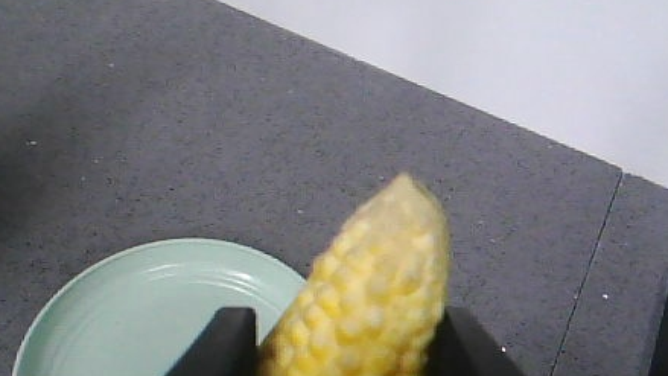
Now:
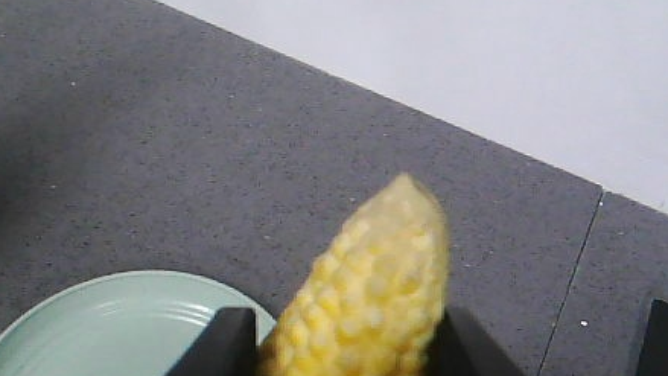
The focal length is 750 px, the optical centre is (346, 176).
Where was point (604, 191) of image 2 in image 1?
[624, 172]
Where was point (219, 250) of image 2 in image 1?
[255, 223]
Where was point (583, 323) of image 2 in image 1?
[605, 296]
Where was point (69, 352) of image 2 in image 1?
[118, 313]
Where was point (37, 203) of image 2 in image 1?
[81, 176]
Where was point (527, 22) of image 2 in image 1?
[551, 7]
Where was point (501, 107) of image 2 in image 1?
[524, 91]
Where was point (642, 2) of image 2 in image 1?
out of view
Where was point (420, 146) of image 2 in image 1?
[445, 129]
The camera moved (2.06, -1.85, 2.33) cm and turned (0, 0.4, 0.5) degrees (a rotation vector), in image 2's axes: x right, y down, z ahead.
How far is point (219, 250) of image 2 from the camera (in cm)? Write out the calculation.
Match in image 1: (255, 223)
Lens distortion: small
Without the rotation = (255, 223) rotated by (0, -0.4, -0.5) degrees = (250, 224)
Parallax in x = 250 - 219 = 31 px
Pixels from centre = 250 - 346 = -96 px
Depth = (focal length * move right - pixels from centre * move ahead) / parallax = (750 * 2.06 - (-96) * 2.33) / 31 = (1545 - (-223.68)) / 31 = 1768.68 / 31 = 57.1 cm
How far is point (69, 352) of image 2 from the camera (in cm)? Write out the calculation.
Match in image 1: (118, 313)
Lens distortion: small
Without the rotation = (118, 313) rotated by (0, -0.4, -0.5) degrees = (113, 315)
Parallax in x = 113 - 69 = 44 px
Pixels from centre = 113 - 346 = -233 px
Depth = (focal length * move right - pixels from centre * move ahead) / parallax = (750 * 2.06 - (-233) * 2.33) / 44 = (1545 - (-542.89)) / 44 = 2087.89 / 44 = 47.5 cm
